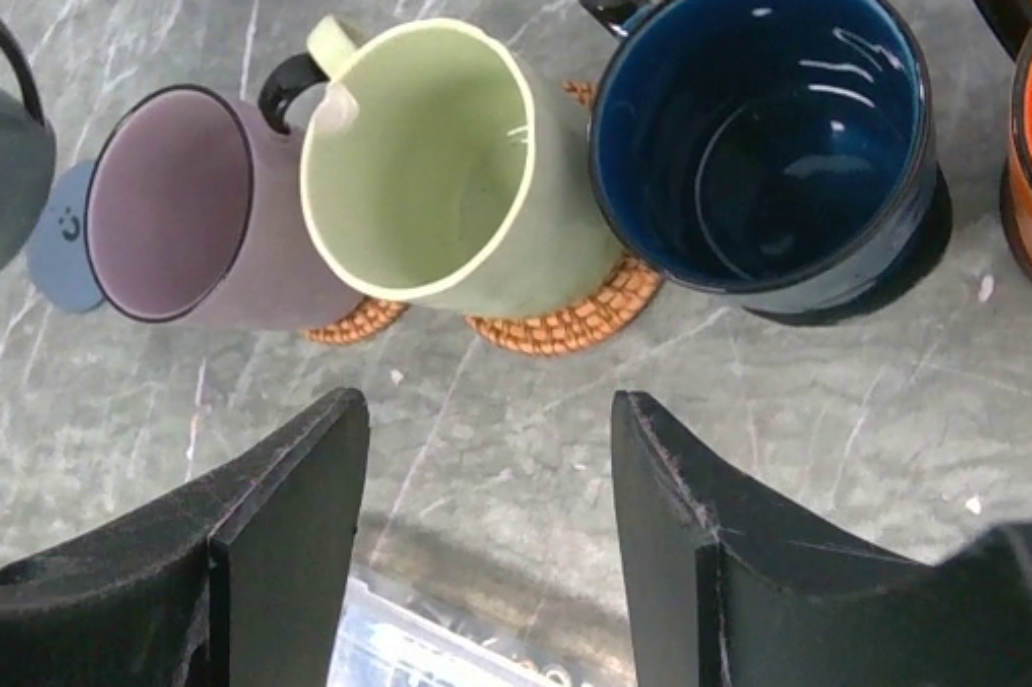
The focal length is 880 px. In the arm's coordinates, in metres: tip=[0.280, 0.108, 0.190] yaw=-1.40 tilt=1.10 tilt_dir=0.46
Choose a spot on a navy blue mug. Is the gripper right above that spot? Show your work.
Navy blue mug: at (772, 188)
Where the gripper would land: (761, 418)
Gap right in the image ~ 0.010 m
Gap up in the image ~ 0.080 m
Image right, in the arm's axes = (cos(yaw), sin(yaw)) = (cos(-1.40), sin(-1.40)) = (0.170, -0.985)
Image up, in the arm's axes = (-sin(yaw), cos(yaw)) = (0.985, 0.170)
Move = gap right * image right + gap up * image up = 0.010 * (0.170, -0.985) + 0.080 * (0.985, 0.170) = (0.080, 0.004) m
Goal = tip + move = (0.280, 0.108) + (0.080, 0.004) = (0.360, 0.112) m
Length of the move = sqrt(0.080**2 + 0.004**2) = 0.080 m
Lined up (within 0.02 m)? 0.080 >= 0.02, so no
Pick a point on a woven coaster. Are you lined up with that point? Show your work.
Woven coaster: at (352, 328)
Where the gripper would land: (761, 418)
Gap right in the image ~ -0.174 m
Gap up in the image ~ 0.041 m
Image right, in the arm's axes = (cos(yaw), sin(yaw)) = (cos(-1.40), sin(-1.40)) = (0.170, -0.985)
Image up, in the arm's axes = (-sin(yaw), cos(yaw)) = (0.985, 0.170)
Move = gap right * image right + gap up * image up = -0.174 * (0.170, -0.985) + 0.041 * (0.985, 0.170) = (0.011, 0.178) m
Goal = tip + move = (0.280, 0.108) + (0.011, 0.178) = (0.291, 0.286) m
Length of the move = sqrt(0.011**2 + 0.178**2) = 0.178 m
Lined up (within 0.02 m)? 0.178 >= 0.02, so no
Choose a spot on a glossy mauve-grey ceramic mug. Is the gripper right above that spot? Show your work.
Glossy mauve-grey ceramic mug: at (216, 287)
Where the gripper would land: (761, 418)
Gap right in the image ~ -0.160 m
Gap up in the image ~ 0.045 m
Image right, in the arm's axes = (cos(yaw), sin(yaw)) = (cos(-1.40), sin(-1.40)) = (0.170, -0.985)
Image up, in the arm's axes = (-sin(yaw), cos(yaw)) = (0.985, 0.170)
Move = gap right * image right + gap up * image up = -0.160 * (0.170, -0.985) + 0.045 * (0.985, 0.170) = (0.017, 0.165) m
Goal = tip + move = (0.280, 0.108) + (0.017, 0.165) = (0.297, 0.273) m
Length of the move = sqrt(0.017**2 + 0.165**2) = 0.166 m
Lined up (within 0.02 m)? 0.166 >= 0.02, so no
